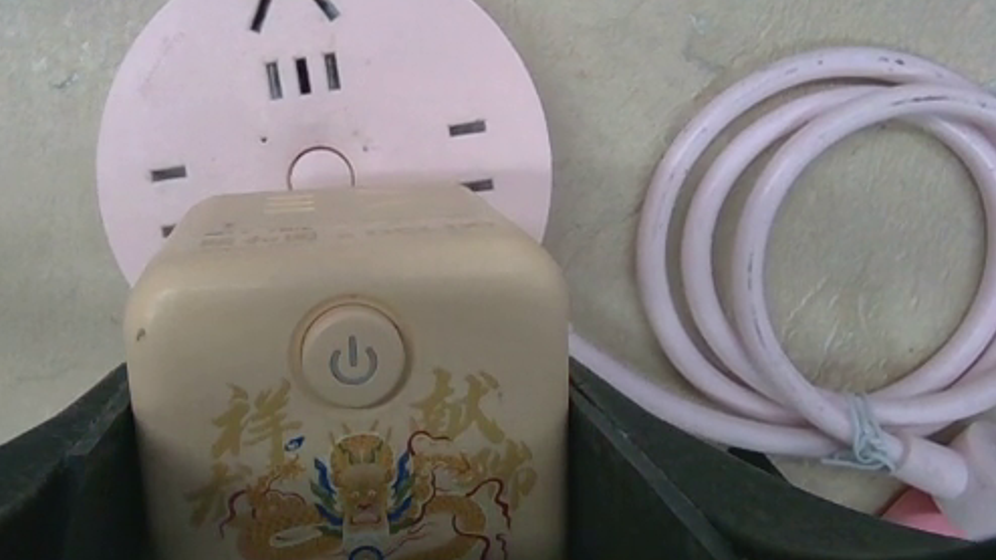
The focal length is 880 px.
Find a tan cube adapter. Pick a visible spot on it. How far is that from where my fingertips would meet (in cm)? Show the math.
Where the fingertips would meet: pixel (359, 391), depth ≈ 14.8 cm
Tan cube adapter: pixel (345, 323), depth ≈ 10.7 cm
Ahead = object depth − fingertip depth = 10.7 − 14.8 = -4.1 cm
Right of the fingertips ≈ -0.1 cm
Down from the fingertips ≈ -1.5 cm
Total distance = √(ahead² + right² + down²) = √((-4.1)² + (-0.1)² + (-1.5)²) = 4.4 cm
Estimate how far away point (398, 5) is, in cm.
18.4
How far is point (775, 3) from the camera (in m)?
0.207
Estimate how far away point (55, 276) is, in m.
0.229
